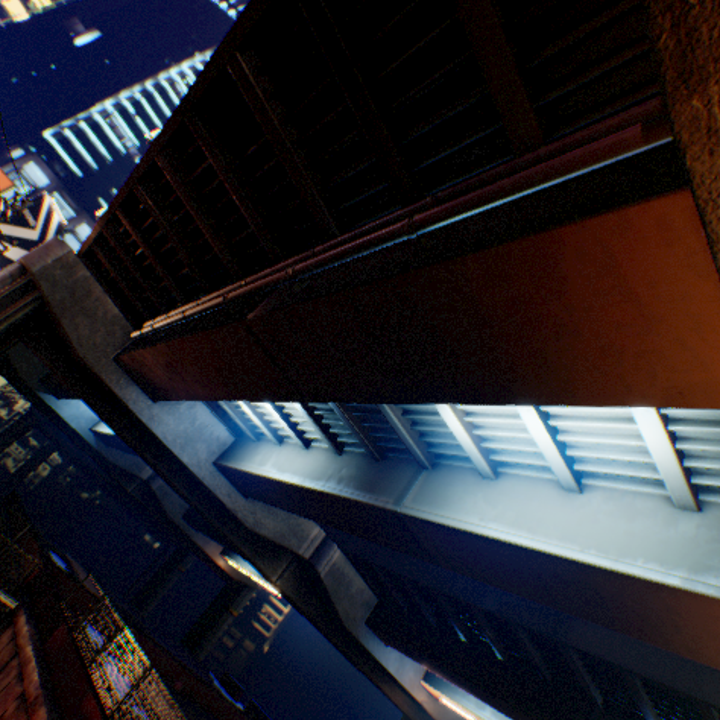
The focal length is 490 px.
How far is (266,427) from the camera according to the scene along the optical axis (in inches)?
650

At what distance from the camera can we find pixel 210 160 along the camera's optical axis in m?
8.67

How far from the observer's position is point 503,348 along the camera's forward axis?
5490 millimetres

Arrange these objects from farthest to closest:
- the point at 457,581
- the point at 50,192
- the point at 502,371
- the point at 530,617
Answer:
the point at 50,192
the point at 457,581
the point at 530,617
the point at 502,371

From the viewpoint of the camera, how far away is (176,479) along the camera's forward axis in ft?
63.4

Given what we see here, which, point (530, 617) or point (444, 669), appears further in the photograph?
point (444, 669)

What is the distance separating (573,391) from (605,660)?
1210cm

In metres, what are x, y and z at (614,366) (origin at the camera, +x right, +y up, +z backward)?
(2.45, -0.07, -4.79)

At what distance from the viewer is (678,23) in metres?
2.34

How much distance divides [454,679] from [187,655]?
28.3 metres

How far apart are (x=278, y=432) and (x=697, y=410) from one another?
41.6 feet

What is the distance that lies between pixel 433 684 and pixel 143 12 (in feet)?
240

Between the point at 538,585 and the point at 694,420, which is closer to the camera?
the point at 694,420

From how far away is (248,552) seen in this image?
21059 millimetres

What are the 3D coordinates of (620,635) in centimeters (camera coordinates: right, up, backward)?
(721, -768, -1361)

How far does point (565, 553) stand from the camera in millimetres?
7819

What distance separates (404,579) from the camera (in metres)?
20.0

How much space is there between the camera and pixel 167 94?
5917cm

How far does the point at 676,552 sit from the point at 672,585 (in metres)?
0.51

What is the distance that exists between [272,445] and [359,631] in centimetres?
1178

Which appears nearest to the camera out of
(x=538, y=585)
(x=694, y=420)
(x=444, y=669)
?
(x=694, y=420)

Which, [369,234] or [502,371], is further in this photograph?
[369,234]

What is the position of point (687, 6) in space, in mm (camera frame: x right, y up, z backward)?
(1480, 1598, -2293)
